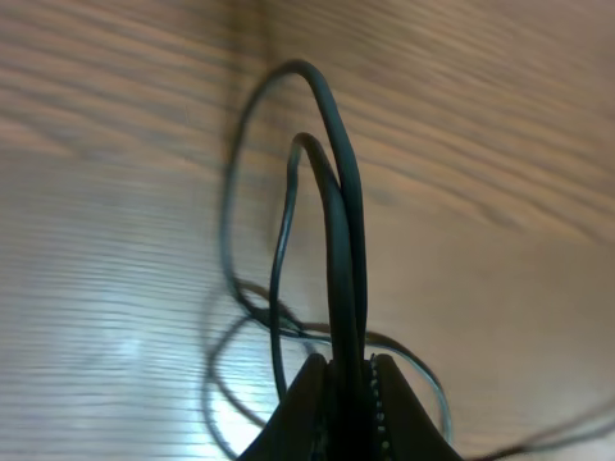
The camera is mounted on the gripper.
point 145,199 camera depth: 9 inches.
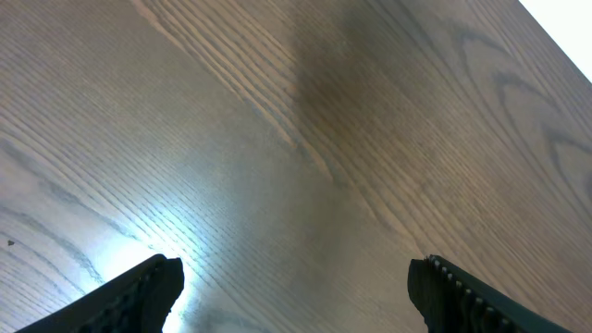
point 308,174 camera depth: 14 inches.
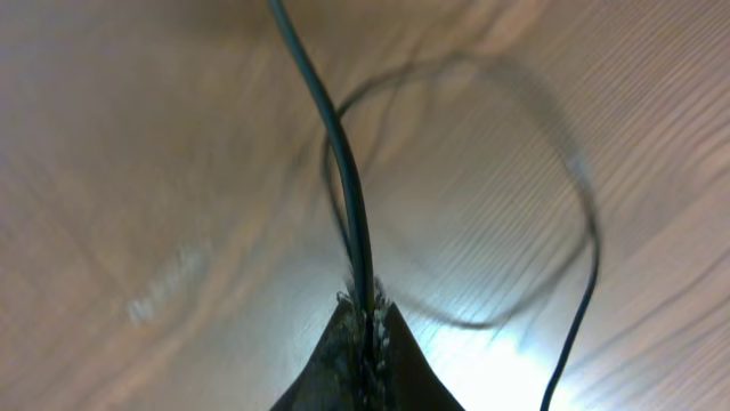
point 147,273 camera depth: 11 inches.
